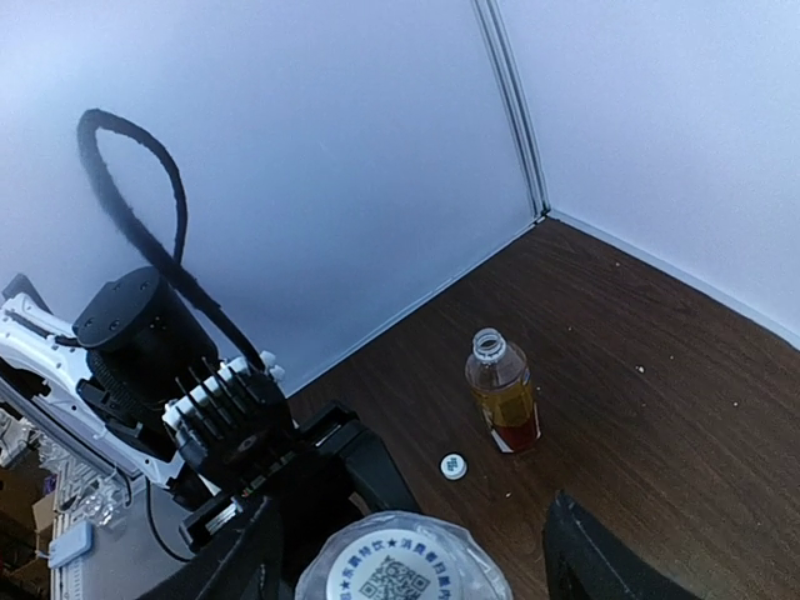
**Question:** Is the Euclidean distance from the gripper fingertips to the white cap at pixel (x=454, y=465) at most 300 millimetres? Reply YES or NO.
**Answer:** NO

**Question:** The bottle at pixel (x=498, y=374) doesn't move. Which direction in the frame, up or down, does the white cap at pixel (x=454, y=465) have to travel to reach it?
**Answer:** Up

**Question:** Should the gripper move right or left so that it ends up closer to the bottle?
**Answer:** Right

